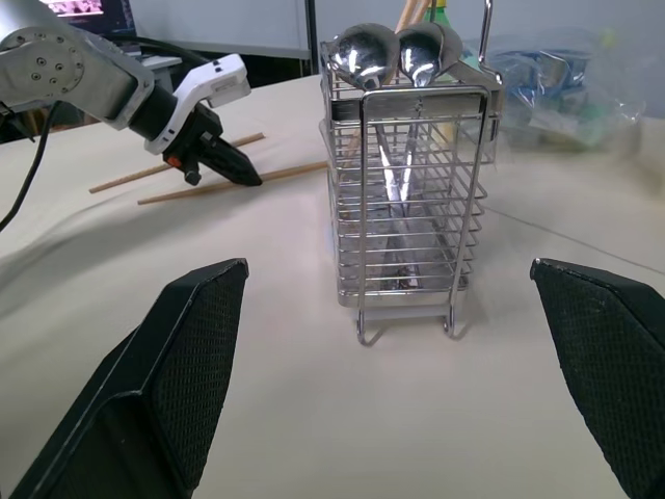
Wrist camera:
By my estimate, pixel (80, 77) is 30.8 cm from the camera.
Relative to pixel (410, 84), pixel (223, 149) is further back by 17.2 cm.
Pixel (629, 163) is at a depth of 44.9 cm.
Along the camera's viewing axis, pixel (604, 435) is 7.5 cm out.
Relative to the camera, pixel (141, 167) sits at a depth of 50.6 cm.
